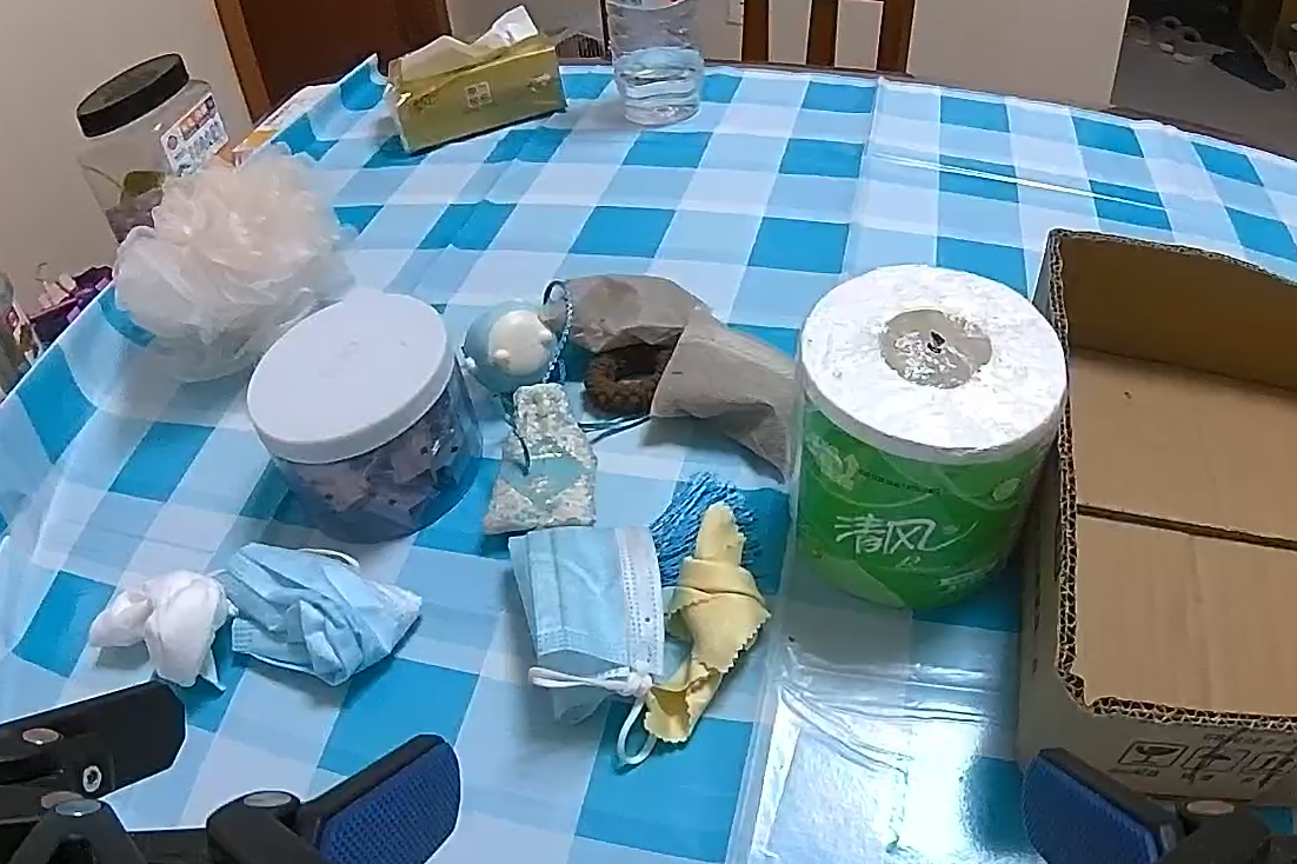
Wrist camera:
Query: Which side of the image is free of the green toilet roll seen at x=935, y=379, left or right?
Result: Left
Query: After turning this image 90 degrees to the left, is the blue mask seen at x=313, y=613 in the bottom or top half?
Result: Bottom
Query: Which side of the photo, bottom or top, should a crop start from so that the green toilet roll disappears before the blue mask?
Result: Top
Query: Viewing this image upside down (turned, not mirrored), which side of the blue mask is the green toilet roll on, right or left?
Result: Left
